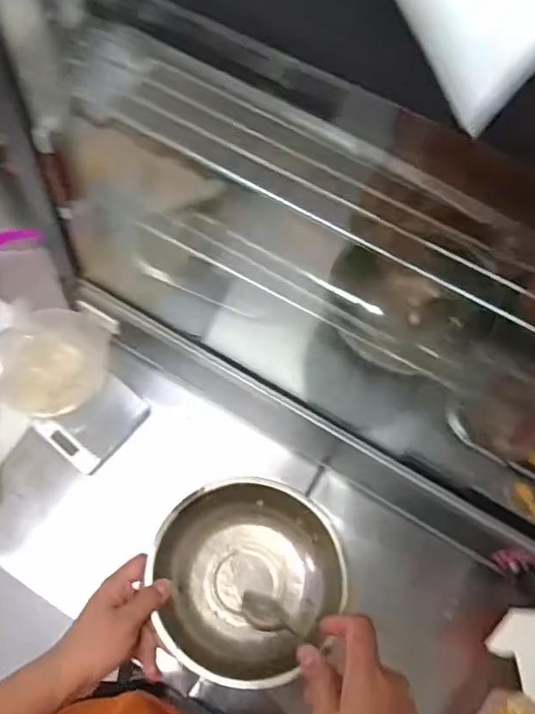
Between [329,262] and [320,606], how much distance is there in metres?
0.391

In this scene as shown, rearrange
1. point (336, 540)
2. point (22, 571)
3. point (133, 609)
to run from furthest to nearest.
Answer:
point (22, 571) → point (336, 540) → point (133, 609)

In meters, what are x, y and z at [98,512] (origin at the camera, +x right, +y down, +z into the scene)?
(-0.233, 0.214, 0.758)

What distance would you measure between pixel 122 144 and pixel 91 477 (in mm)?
433

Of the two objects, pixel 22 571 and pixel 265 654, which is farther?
pixel 22 571

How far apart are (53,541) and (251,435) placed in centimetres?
30.2

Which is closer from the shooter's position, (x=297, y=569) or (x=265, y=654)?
(x=265, y=654)

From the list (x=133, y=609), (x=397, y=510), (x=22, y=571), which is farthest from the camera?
(x=397, y=510)

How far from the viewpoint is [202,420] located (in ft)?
2.596

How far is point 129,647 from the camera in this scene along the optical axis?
1.703 ft

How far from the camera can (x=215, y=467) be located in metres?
0.790

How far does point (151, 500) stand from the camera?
2.550 feet

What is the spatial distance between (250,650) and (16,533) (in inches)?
13.69

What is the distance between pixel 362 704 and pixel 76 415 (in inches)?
19.33

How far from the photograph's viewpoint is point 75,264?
2.227 ft

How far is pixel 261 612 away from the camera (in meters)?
0.588

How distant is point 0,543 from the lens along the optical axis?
70.1 cm

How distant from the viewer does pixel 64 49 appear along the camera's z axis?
1.622ft

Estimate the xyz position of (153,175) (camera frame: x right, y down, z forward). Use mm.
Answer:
(-114, -173, 578)

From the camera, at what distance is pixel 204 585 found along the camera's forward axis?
62.1 cm

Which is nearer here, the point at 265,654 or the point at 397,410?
the point at 265,654

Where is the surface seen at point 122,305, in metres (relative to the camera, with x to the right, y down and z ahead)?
(-0.184, -0.061, 0.722)

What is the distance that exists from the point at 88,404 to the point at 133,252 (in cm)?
21.4
